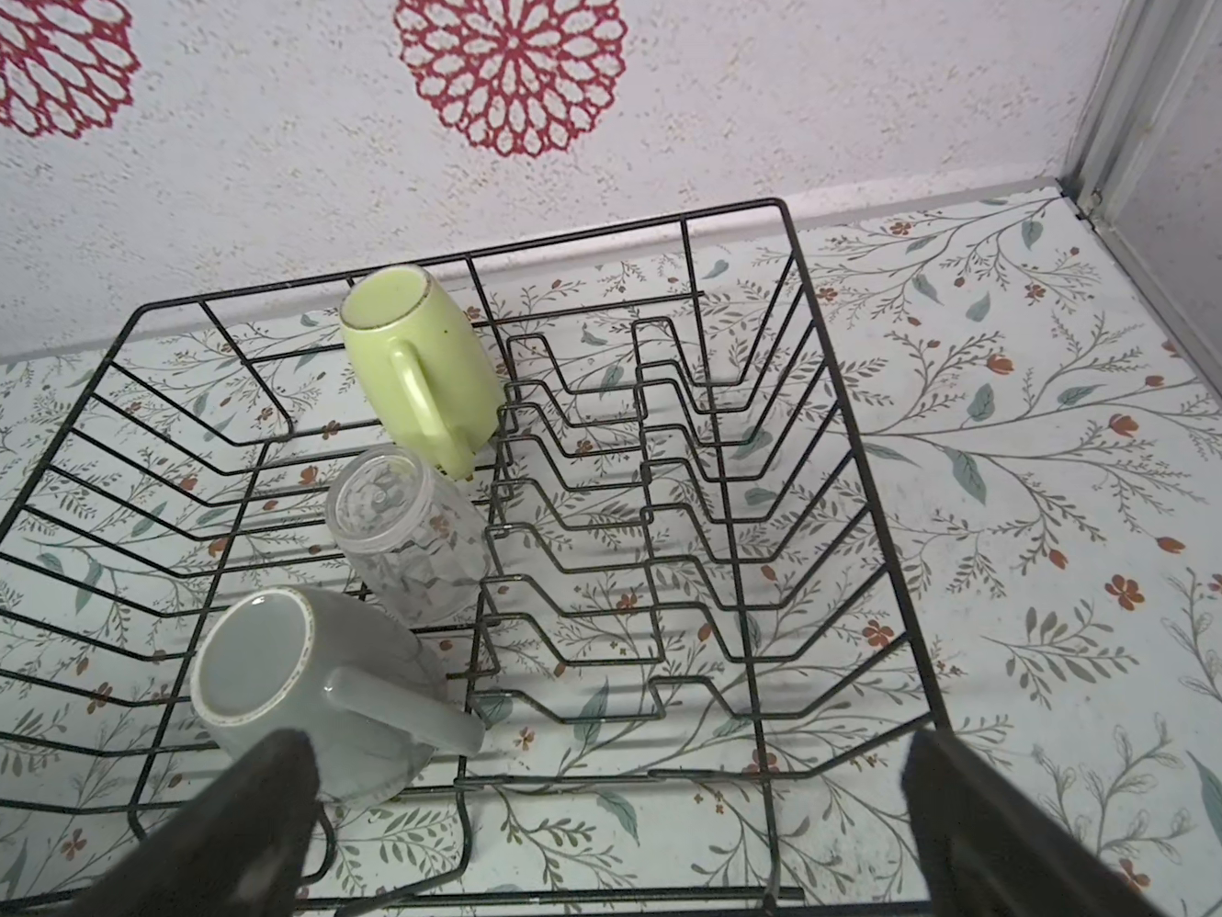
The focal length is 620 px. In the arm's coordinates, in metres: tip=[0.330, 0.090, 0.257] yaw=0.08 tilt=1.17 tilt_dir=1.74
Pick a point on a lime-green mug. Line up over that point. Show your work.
Lime-green mug: pixel (420, 357)
Going straight down, the gripper lands at: (732, 904)
Offset right in the picture ~ -0.145 m
Offset up in the picture ~ 0.235 m
Picture right, in the arm's axes = (cos(yaw), sin(yaw)) = (cos(0.08), sin(0.08)) = (0.997, 0.080)
Picture up, in the arm's axes = (-sin(yaw), cos(yaw)) = (-0.080, 0.997)
Move = offset right * picture right + offset up * picture up = -0.145 * (0.997, 0.080) + 0.235 * (-0.080, 0.997) = (-0.163, 0.223) m
New position = tip + move = (0.330, 0.090) + (-0.163, 0.223) = (0.167, 0.313) m
Length of the move = sqrt((-0.163)**2 + 0.223**2) = 0.276 m
Lined up to begin with (within 0.02 m)? 0.276 >= 0.02, so no
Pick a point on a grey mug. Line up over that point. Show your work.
Grey mug: pixel (311, 689)
Going straight down, the gripper lands at: (732, 904)
Offset right in the picture ~ -0.149 m
Offset up in the picture ~ 0.057 m
Picture right, in the arm's axes = (cos(yaw), sin(yaw)) = (cos(0.08), sin(0.08)) = (0.997, 0.080)
Picture up, in the arm's axes = (-sin(yaw), cos(yaw)) = (-0.080, 0.997)
Move = offset right * picture right + offset up * picture up = -0.149 * (0.997, 0.080) + 0.057 * (-0.080, 0.997) = (-0.153, 0.045) m
New position = tip + move = (0.330, 0.090) + (-0.153, 0.045) = (0.177, 0.135) m
Length of the move = sqrt((-0.153)**2 + 0.045**2) = 0.159 m
Lined up to begin with (within 0.02 m)? 0.159 >= 0.02, so no
